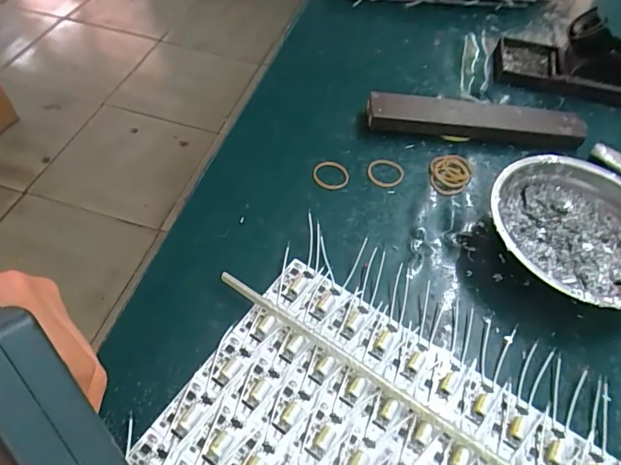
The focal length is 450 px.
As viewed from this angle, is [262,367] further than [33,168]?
No

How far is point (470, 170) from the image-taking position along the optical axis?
38.3 centimetres

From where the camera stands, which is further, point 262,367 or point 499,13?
point 499,13

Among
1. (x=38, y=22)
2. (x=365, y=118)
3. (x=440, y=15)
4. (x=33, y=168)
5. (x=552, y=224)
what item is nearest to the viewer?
(x=552, y=224)

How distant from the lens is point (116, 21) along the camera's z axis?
1797 mm

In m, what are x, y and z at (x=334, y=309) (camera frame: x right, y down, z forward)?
(0.016, 0.052, 0.299)

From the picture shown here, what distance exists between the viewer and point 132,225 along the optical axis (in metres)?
1.175

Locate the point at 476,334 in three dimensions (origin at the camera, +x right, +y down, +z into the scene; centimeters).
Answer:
(11.1, 6.8, 29.9)

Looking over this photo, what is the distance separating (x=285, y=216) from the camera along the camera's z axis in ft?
1.129

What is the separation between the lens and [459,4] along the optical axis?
1.792 feet

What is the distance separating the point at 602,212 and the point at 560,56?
0.729ft

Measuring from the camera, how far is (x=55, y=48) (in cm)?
167.1

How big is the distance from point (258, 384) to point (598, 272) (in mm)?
253

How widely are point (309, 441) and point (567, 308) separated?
20.3 cm

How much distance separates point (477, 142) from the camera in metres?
0.407

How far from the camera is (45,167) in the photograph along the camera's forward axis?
50.05 inches

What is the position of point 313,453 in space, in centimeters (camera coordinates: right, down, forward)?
(0.1, 12.3, 24.9)

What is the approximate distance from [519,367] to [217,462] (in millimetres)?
193

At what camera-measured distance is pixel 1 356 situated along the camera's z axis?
0.459 feet

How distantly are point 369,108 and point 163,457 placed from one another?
0.315 metres

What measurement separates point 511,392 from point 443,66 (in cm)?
33.4

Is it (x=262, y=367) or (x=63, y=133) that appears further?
(x=63, y=133)

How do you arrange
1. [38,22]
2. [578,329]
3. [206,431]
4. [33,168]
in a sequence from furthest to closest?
[38,22] > [33,168] > [578,329] > [206,431]
